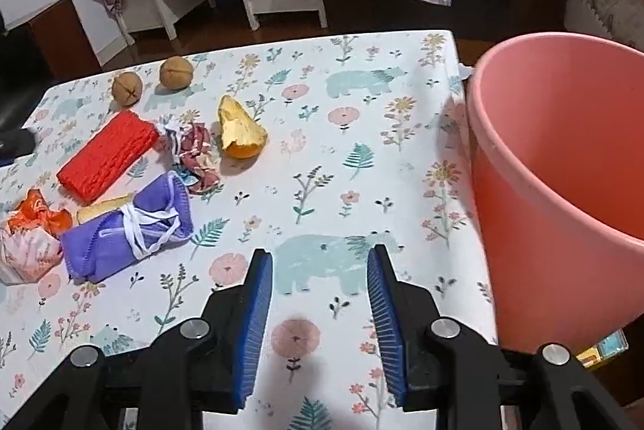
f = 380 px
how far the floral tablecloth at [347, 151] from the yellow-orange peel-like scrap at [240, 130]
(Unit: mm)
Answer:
83
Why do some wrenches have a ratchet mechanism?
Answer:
It lets you keep turning a fastener without taking the wrench off and repositioning it after each stroke.
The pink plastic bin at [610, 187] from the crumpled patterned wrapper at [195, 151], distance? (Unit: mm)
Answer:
370
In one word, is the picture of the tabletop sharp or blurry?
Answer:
Sharp
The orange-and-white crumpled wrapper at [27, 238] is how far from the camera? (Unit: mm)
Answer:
192
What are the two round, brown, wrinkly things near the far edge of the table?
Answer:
Walnuts
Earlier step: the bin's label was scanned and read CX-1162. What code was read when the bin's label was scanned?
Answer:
CX-1162
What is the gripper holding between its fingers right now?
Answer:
Nothing
